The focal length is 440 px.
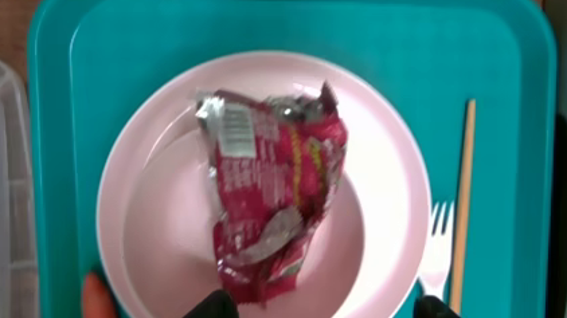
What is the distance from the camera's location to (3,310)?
0.861 ft

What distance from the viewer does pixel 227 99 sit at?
197mm

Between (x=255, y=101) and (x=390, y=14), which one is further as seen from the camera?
(x=390, y=14)

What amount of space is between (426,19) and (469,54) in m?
0.035

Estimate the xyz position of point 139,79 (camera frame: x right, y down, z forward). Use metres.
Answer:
(-0.081, -0.045, 0.257)

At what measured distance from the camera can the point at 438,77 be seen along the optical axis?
26.3 cm

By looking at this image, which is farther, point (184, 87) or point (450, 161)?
point (450, 161)

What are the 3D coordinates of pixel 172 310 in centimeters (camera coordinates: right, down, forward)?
(-6.1, 8.4, 24.9)

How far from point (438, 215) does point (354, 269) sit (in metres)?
0.066

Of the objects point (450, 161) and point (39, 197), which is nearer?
point (39, 197)

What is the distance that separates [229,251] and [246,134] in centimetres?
6.9

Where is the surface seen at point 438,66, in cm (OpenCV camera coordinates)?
(9.6, -5.8, 26.3)

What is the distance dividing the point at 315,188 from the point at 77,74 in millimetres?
152

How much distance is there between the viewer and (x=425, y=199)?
9.78 inches

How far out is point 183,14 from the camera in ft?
0.836

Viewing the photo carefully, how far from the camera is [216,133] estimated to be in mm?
208

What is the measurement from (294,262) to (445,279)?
0.104 metres

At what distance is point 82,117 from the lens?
257 mm

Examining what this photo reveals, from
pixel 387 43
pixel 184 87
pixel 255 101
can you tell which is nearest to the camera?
pixel 255 101

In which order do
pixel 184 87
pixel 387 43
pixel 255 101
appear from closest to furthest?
pixel 255 101 < pixel 184 87 < pixel 387 43

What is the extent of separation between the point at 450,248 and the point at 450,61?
0.390ft

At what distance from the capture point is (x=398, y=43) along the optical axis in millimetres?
261

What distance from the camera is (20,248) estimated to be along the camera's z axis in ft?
0.852
